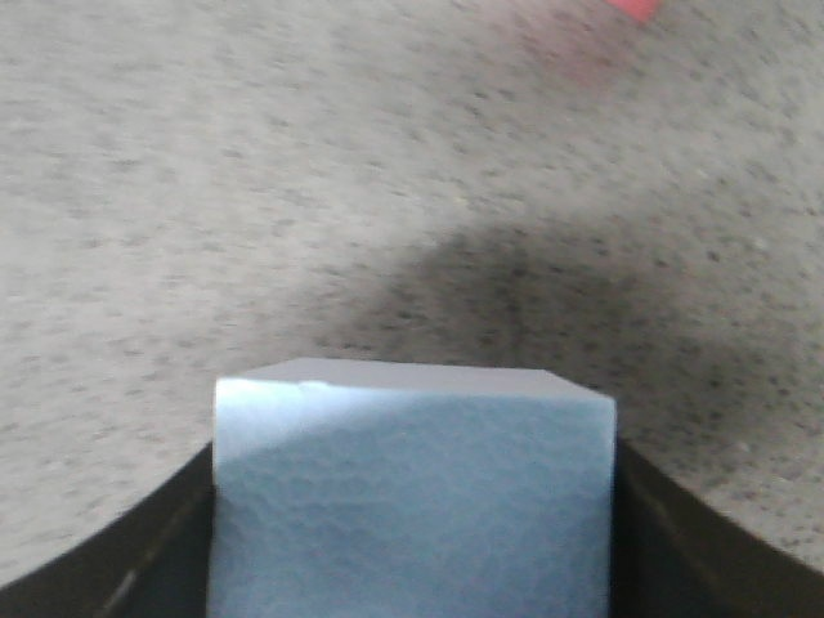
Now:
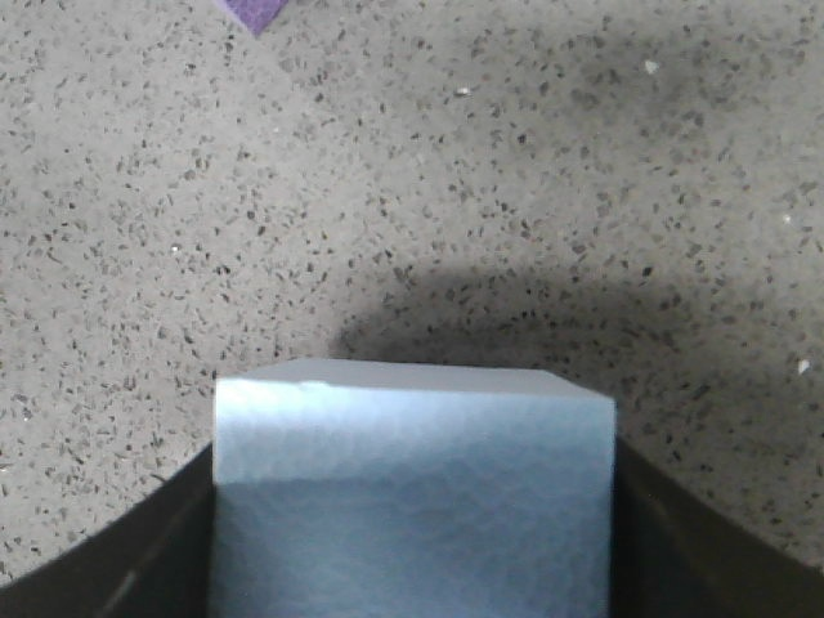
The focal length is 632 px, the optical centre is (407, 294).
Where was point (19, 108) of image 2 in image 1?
out of view
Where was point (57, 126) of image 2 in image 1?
out of view
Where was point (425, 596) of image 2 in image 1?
moved
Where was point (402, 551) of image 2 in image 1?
moved
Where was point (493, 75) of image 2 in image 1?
out of view
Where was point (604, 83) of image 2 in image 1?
out of view
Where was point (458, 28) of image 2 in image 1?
out of view
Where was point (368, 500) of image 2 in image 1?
moved
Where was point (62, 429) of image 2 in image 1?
out of view
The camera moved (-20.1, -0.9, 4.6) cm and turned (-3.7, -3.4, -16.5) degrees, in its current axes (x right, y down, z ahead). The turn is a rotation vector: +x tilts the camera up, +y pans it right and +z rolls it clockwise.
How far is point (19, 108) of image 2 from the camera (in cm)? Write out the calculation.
Same point in image 1: out of view, so can't triangulate
Estimated depth ≈ 18.1 cm
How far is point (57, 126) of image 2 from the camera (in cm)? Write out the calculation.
Same point in image 1: out of view, so can't triangulate
Estimated depth ≈ 17.9 cm
